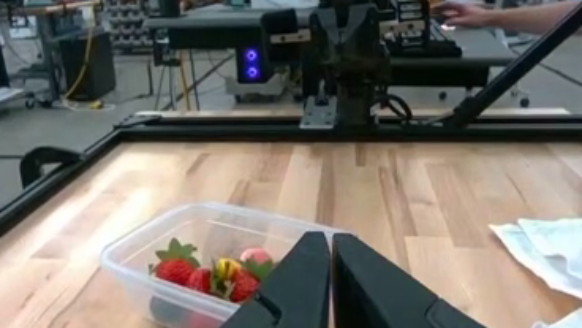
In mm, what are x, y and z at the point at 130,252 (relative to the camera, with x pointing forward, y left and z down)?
(465, 147, 81)

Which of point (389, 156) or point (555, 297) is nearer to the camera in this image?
point (555, 297)

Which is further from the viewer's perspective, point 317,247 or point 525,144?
point 525,144

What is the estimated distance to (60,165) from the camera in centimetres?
78.0

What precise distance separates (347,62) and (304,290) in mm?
678

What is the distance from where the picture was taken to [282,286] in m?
0.08

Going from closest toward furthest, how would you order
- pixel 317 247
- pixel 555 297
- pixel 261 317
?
pixel 261 317 → pixel 317 247 → pixel 555 297

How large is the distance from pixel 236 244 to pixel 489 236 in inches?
10.90

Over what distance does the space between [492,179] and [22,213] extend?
2.071ft

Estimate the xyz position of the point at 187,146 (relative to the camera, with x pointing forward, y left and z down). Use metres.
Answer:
(0.911, 0.185, -0.031)

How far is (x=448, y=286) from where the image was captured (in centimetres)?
48.6

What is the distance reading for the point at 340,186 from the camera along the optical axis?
71.4 cm

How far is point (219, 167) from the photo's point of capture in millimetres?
806

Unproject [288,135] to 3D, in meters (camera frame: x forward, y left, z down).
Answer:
(0.886, 0.004, -0.049)

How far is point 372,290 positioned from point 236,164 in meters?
0.75

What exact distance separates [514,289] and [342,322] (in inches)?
17.47

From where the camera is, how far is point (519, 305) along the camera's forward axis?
456 mm

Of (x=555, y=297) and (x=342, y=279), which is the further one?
(x=555, y=297)

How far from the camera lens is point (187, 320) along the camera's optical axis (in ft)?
1.38

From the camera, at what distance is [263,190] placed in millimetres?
708

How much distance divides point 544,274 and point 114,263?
15.69 inches

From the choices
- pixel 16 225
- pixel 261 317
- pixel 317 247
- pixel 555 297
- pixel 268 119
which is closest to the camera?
pixel 261 317

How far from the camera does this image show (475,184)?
70.3 cm
